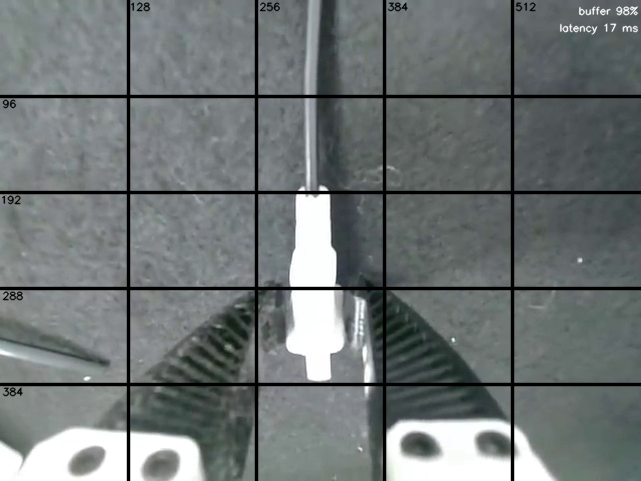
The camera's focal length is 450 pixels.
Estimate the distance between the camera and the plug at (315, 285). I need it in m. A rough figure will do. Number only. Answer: 0.11
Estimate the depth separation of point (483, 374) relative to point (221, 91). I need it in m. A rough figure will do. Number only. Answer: 0.05
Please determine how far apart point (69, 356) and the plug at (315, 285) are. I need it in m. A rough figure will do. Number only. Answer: 0.10
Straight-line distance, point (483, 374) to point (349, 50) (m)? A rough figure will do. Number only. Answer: 0.11
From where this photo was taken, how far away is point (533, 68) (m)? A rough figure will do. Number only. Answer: 0.09
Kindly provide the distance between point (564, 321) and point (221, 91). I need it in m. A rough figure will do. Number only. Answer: 0.11
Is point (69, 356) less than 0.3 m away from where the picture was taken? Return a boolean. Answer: true
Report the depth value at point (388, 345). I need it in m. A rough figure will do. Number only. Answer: 0.10
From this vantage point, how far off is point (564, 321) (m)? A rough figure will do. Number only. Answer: 0.13
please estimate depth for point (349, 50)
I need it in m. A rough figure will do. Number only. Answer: 0.09
